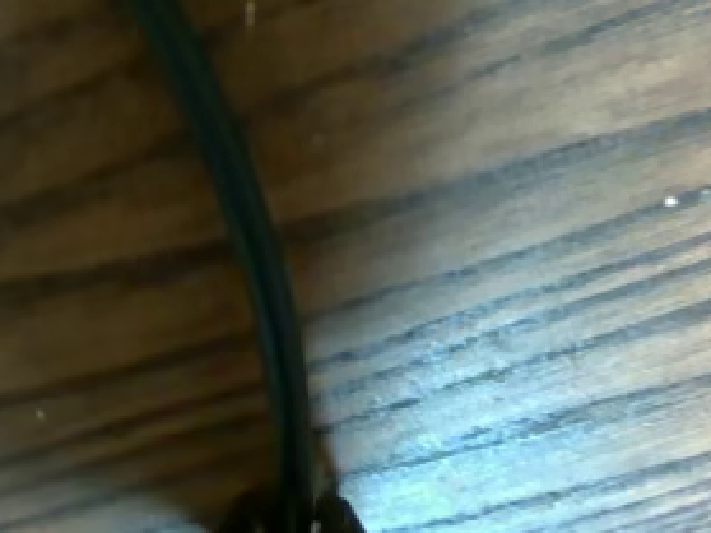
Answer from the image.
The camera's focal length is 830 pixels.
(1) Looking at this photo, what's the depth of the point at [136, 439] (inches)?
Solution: 3.6 in
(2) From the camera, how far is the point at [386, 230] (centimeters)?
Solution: 8.4 cm
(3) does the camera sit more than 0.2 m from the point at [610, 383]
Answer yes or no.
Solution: no
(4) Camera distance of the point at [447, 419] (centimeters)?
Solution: 9.4 cm
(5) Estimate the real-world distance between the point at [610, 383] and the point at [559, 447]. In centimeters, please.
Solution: 1.0 cm
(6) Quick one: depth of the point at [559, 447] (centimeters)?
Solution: 9.7 cm
